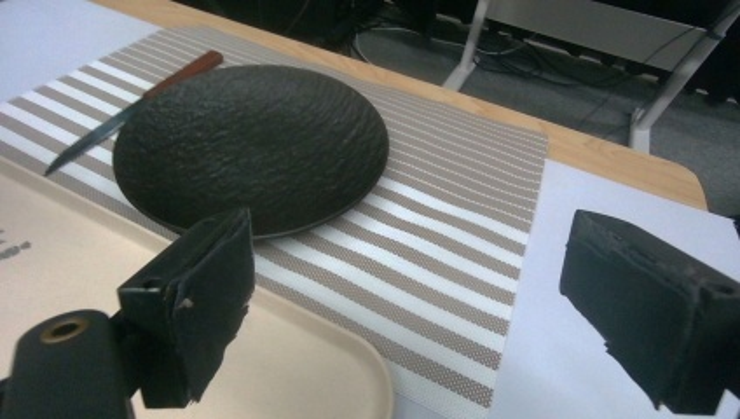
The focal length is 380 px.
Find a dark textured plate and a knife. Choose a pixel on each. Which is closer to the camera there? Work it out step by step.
Dark textured plate: pixel (260, 137), depth ≈ 32.1 cm
Knife: pixel (208, 60), depth ≈ 39.2 cm
Compare the depths: 32.1 < 39.2
Closer: dark textured plate
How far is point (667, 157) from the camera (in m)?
1.426
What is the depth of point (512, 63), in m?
1.780
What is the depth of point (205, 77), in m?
0.347
